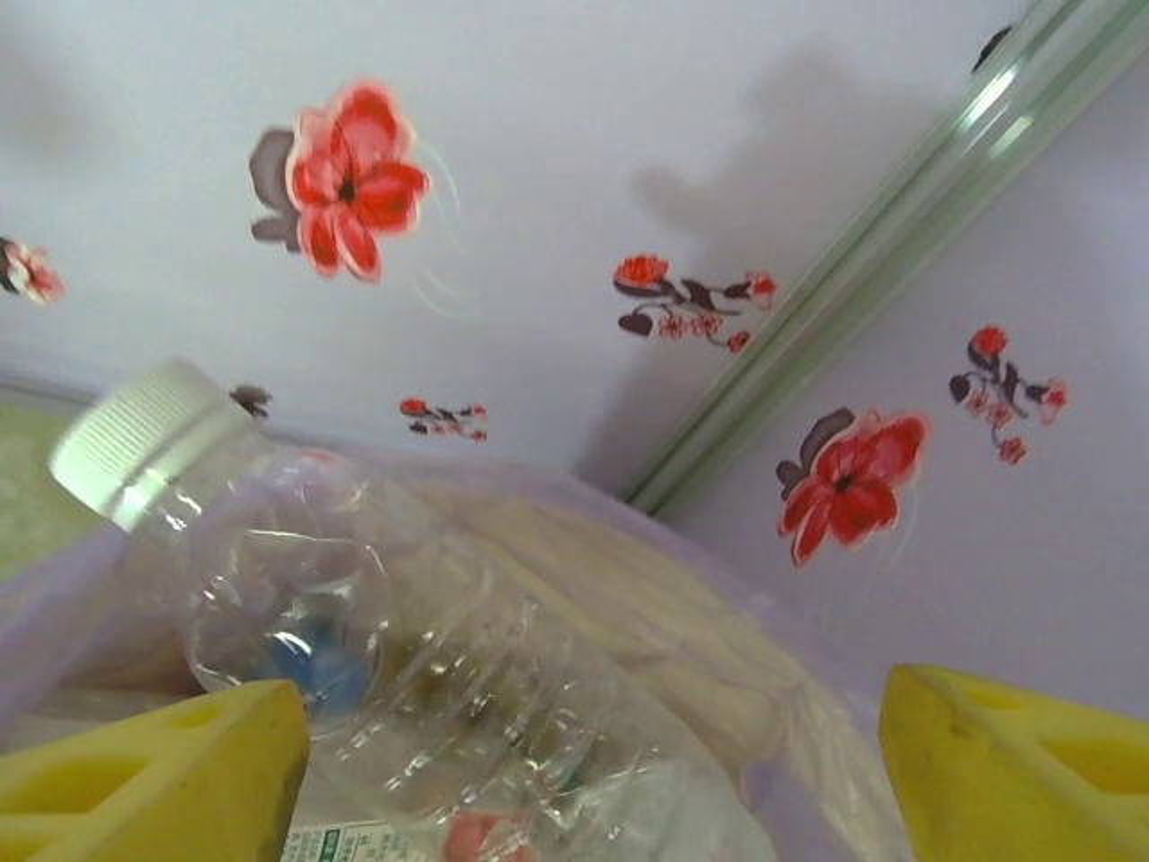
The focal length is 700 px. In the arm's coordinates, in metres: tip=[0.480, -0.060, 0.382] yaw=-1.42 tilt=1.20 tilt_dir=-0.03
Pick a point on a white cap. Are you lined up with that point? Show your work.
White cap: at (133, 444)
Going straight down, the gripper lands at: (418, 851)
Error right in the picture ≈ -0.075 m
Error up in the picture ≈ 0.050 m
Picture right, in the arm's axes = (cos(yaw), sin(yaw)) = (cos(-1.42), sin(-1.42)) = (0.150, -0.989)
Picture up, in the arm's axes = (-sin(yaw), cos(yaw)) = (0.989, 0.150)
Move = error right × picture right + error up × picture up = -0.075 × (0.150, -0.989) + 0.050 × (0.989, 0.150) = (0.038, 0.082) m
New position = tip + move = (0.480, -0.060) + (0.038, 0.082) = (0.518, 0.022) m
Length of the move = √(0.038² + 0.082²) = 0.090 m
Lined up (within 0.02 m)? 0.090 ≥ 0.02, so no
